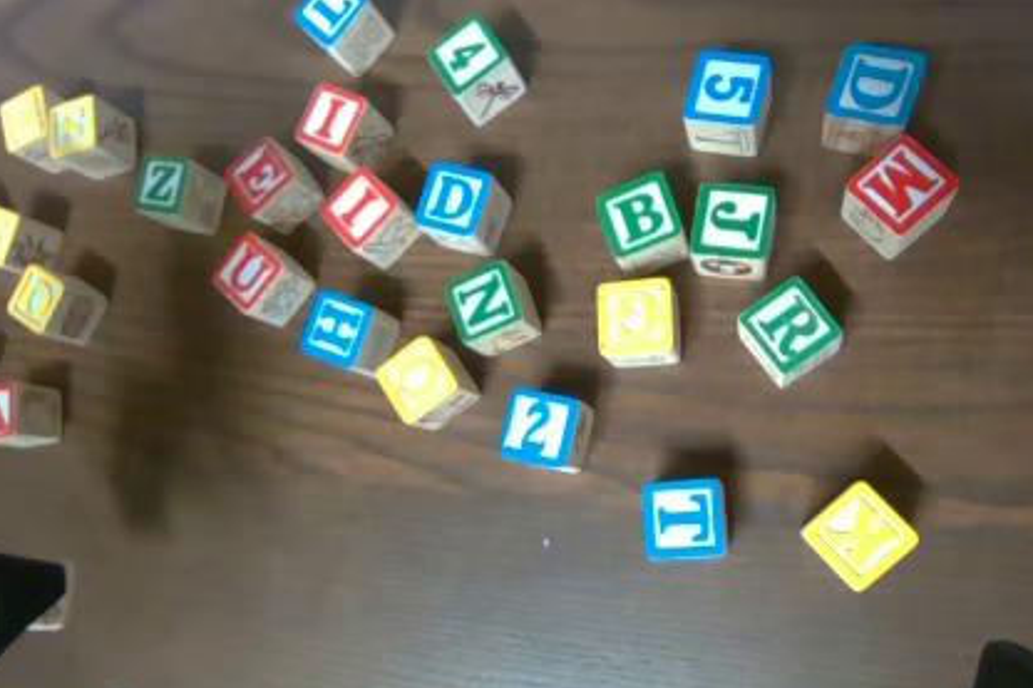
Comparing how far the wooden block near (902,187) and the yellow-faced wooden cube near (423,378) are from the camera, the nearer is the wooden block.
For the yellow cube near (857,532), the width is 3.0 cm.
Measured across, the blue-lettered cube near (550,420) comes to 3.4 cm.
